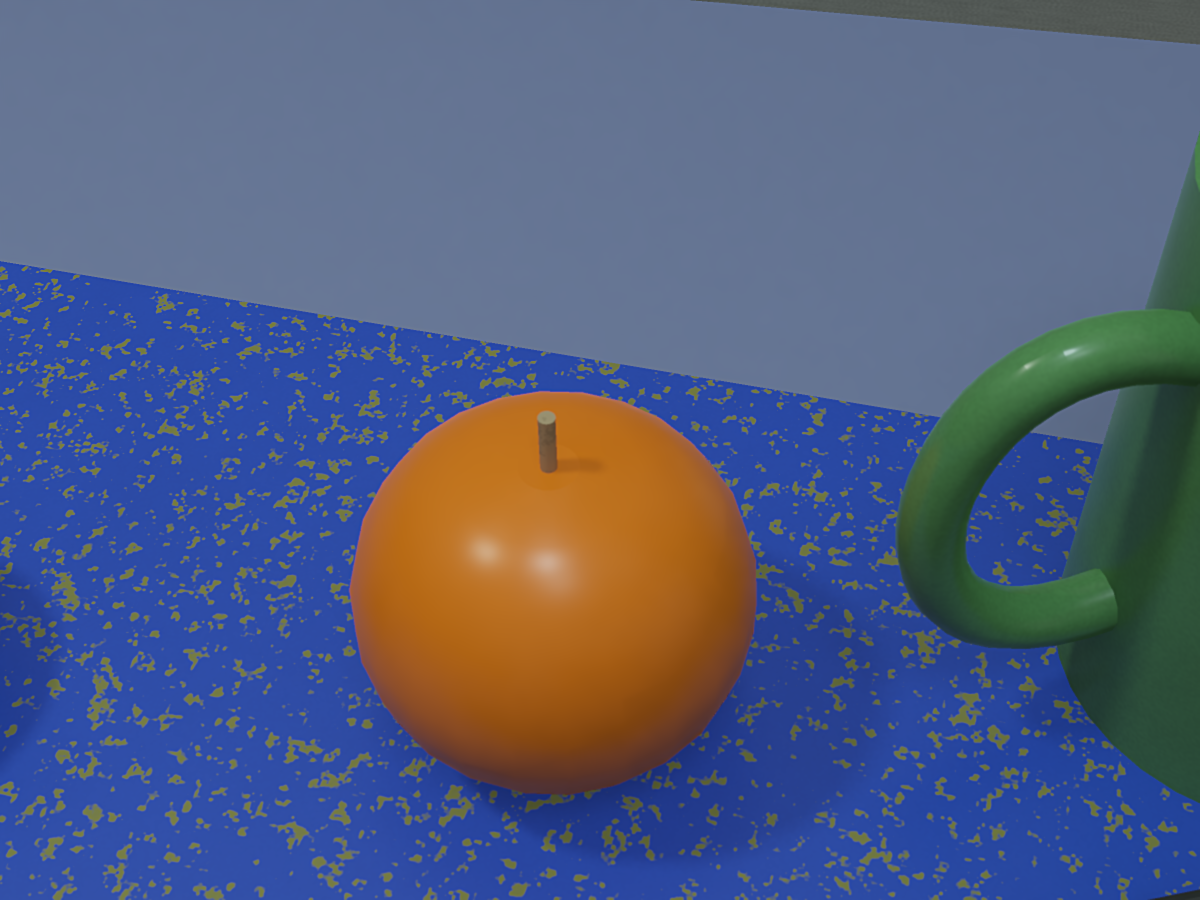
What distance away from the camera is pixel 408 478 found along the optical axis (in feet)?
0.820

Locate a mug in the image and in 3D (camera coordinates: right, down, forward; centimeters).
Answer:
(1120,522), at (7.8, 1.1, 25.6)

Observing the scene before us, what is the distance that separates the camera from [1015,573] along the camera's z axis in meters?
0.301

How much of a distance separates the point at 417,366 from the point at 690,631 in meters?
0.116

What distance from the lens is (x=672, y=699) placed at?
0.794ft

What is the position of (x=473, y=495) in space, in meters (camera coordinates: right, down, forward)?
(-0.018, 0.006, 0.241)

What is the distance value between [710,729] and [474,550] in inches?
2.54

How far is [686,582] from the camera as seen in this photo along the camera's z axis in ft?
0.788

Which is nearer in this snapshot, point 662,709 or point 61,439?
point 662,709

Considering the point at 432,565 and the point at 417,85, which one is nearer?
the point at 432,565

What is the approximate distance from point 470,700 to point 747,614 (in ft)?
0.144

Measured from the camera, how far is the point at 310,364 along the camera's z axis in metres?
0.338

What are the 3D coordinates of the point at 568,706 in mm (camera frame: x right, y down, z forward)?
(-4, 35, 236)

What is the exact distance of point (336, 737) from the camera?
28.0 cm

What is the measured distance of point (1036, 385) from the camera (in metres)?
0.220

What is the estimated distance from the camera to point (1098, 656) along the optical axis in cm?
27.3

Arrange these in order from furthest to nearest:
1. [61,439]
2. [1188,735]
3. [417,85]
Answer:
1. [417,85]
2. [61,439]
3. [1188,735]
